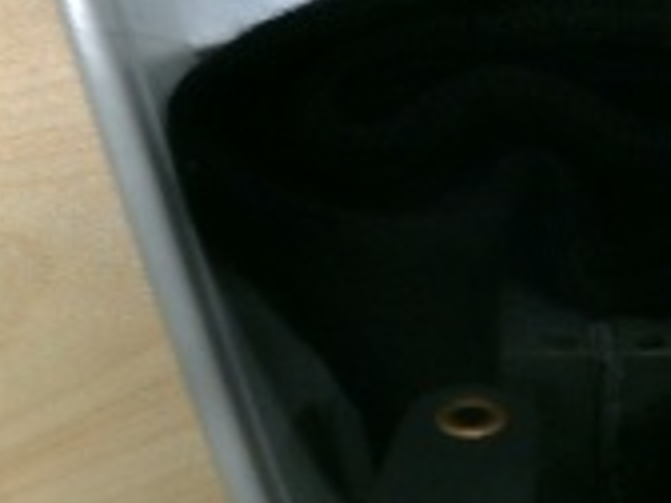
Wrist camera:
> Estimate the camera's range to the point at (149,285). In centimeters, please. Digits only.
14.9
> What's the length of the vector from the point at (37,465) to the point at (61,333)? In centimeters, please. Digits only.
2.3
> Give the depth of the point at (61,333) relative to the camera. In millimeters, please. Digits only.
151
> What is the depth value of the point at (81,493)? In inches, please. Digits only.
6.1
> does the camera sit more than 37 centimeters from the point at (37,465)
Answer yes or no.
no
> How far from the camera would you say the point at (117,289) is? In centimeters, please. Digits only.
14.9
